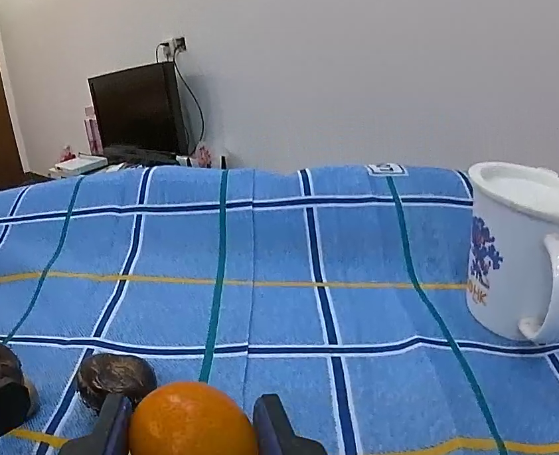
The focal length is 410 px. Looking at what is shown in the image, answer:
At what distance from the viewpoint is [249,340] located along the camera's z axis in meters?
0.241

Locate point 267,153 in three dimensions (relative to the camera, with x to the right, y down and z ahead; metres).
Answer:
(-0.042, -0.298, 1.625)

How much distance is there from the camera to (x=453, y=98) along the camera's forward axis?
3.518ft

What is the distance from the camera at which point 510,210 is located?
0.701ft

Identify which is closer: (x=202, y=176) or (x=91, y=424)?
(x=91, y=424)

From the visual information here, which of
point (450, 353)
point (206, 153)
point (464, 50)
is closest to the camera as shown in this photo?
point (450, 353)

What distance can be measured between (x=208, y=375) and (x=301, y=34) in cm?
135.0

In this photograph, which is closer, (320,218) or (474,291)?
(474,291)

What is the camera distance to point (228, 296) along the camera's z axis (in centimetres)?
28.5

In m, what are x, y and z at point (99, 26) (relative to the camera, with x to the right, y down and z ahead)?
(-0.975, -1.255, 2.064)

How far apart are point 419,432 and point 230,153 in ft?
5.462

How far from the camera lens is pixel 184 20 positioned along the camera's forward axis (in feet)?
5.399

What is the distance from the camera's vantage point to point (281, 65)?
1.423 m

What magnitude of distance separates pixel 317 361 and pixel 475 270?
5.03 inches

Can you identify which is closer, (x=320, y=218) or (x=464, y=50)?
(x=320, y=218)

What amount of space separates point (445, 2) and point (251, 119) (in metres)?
0.905

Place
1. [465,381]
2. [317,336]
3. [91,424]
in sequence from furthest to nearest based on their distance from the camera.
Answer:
[317,336]
[465,381]
[91,424]

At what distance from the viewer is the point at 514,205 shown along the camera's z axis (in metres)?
0.209

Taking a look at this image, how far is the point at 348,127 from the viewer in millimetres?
1345

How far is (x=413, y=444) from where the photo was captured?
16.2 cm

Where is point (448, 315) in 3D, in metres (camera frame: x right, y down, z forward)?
(0.120, 0.055, 0.263)

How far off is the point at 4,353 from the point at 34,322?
16.3 centimetres

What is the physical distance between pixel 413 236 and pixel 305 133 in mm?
1196
